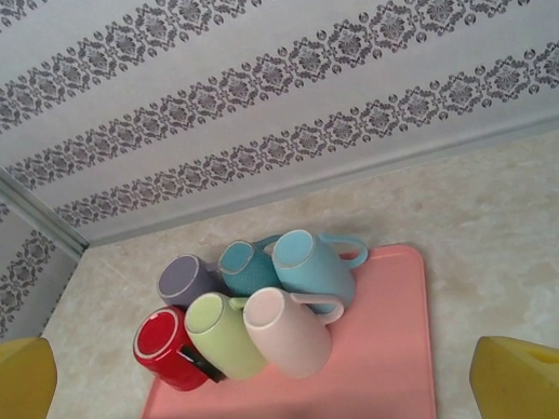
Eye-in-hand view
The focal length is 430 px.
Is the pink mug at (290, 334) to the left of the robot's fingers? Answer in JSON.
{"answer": false}

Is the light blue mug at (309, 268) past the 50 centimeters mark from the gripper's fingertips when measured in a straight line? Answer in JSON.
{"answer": false}

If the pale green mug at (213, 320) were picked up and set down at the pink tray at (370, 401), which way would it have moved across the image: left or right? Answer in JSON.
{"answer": "right"}

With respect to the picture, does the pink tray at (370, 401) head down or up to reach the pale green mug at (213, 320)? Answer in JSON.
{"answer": "up"}

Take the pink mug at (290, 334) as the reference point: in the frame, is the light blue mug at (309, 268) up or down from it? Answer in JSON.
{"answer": "up"}

